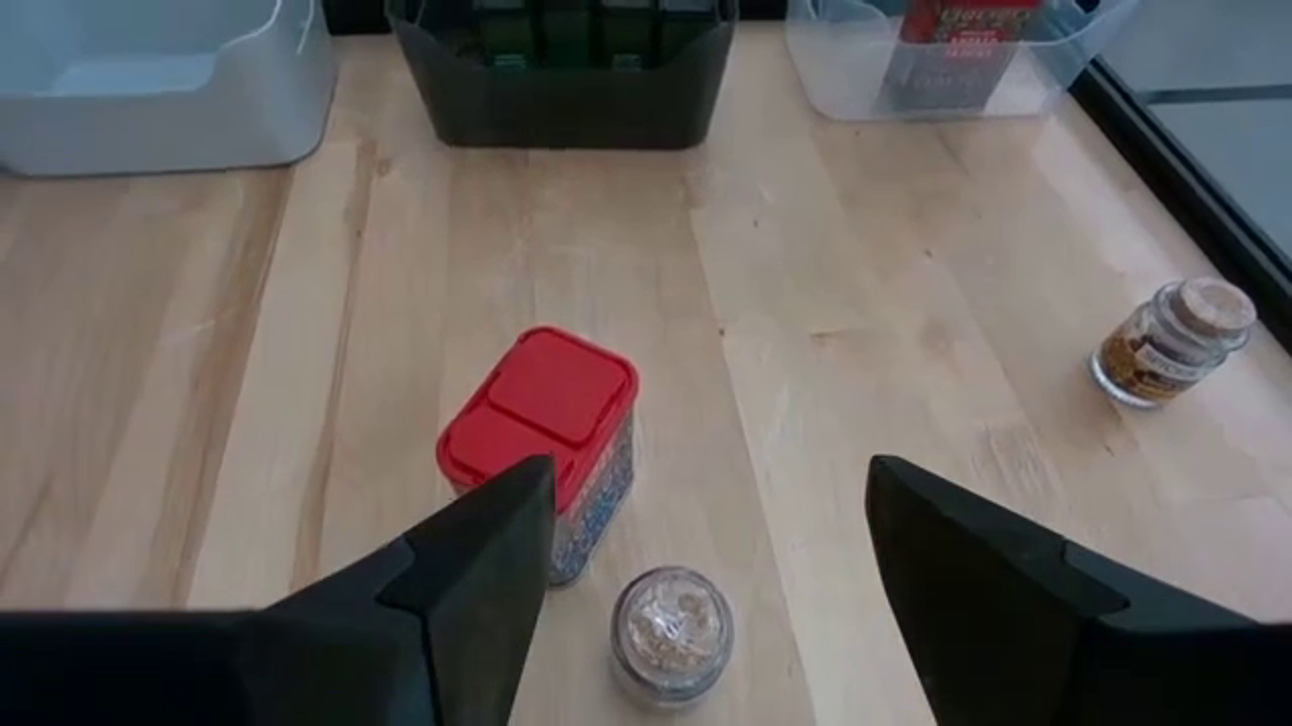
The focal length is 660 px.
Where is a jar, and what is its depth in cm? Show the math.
Location: (1186, 329)
Opposite edges: (1144, 305), (1202, 375)
Size in the image = √((1202 − 1144)² + (375 − 305)²) = 91 px
Actual size ≈ 3.9 cm
Distance from the camera = focal length × actual size ÷ size in the image = 660 × 3.9 ÷ 91 = 28.3 cm
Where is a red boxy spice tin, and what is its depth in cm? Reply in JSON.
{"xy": [550, 406], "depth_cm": 21.5}
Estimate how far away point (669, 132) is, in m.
0.405
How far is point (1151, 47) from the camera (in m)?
2.141
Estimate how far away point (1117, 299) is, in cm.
36.1
